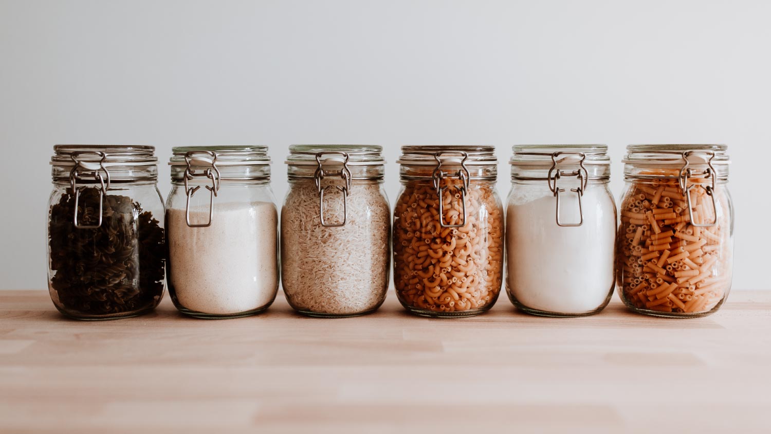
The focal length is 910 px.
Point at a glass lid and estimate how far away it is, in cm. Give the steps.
Position in the image: (677, 154)
Edges: (624, 157), (727, 154)
Span in pixels = sqrt((727 - 624)^2 + (157 - 154)^2) = 103 px
Actual span ≈ 10.1 cm
Depth = focal length * actual span / span in pixels = 910 * 10.1 / 103 = 89.2 cm
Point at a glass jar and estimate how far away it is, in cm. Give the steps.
Position in the image: (106, 231)
Edges: (103, 145), (107, 318)
Span in pixels = sqrt((107 - 103)^2 + (318 - 145)^2) = 173 px
Actual span ≈ 16.7 cm
Depth = focal length * actual span / span in pixels = 910 * 16.7 / 173 = 87.8 cm
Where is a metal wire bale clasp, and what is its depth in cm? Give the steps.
Position in the image: (96, 177)
Edges: (89, 151), (89, 228)
Span in pixels = 228 - 151 = 77 px
Actual span ≈ 7.4 cm
Depth = focal length * actual span / span in pixels = 910 * 7.4 / 77 = 87.5 cm
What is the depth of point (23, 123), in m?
1.09
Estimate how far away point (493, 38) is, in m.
1.07
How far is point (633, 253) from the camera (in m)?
0.90
